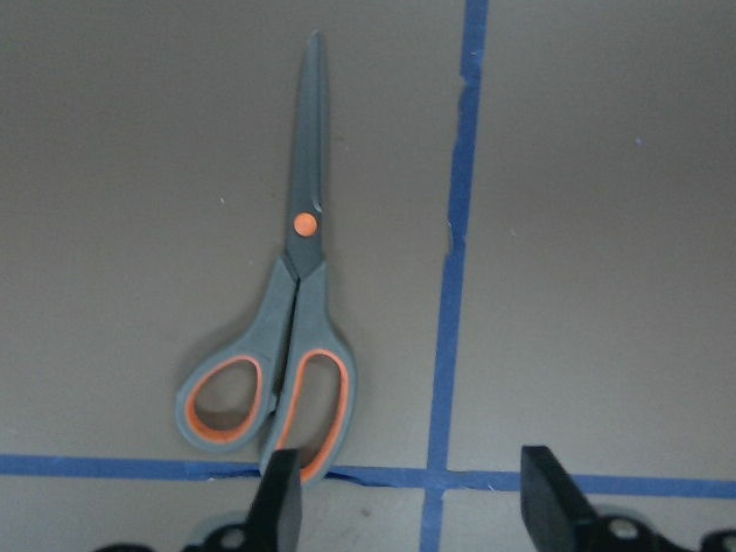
How far away from the viewer does the point at (252, 167) sit? Use inches. A rough figure will do. Number only.
9
What distance is there between the point at (252, 167) and the point at (105, 79)? Use inches. A rough figure will do. Number only.
3
What distance is the point at (105, 79) from the camera at? Use inches. A rough figure will do. Number only.
9
What's the depth of the point at (1, 515) in this frame? Use inches. A rough figure will do. Number only.
10
Camera distance of the point at (142, 259)? Use inches. A rough figure will do. Number only.
9
How far does the camera sit from the point at (127, 350)? Use inches. A rough figure will do. Number only.
10
